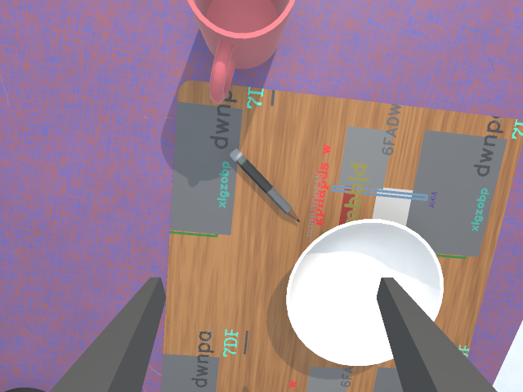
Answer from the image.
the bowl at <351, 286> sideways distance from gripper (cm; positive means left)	-9
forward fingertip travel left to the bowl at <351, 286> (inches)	5
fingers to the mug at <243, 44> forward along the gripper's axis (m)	0.12
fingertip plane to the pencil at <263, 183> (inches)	6
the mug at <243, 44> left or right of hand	left
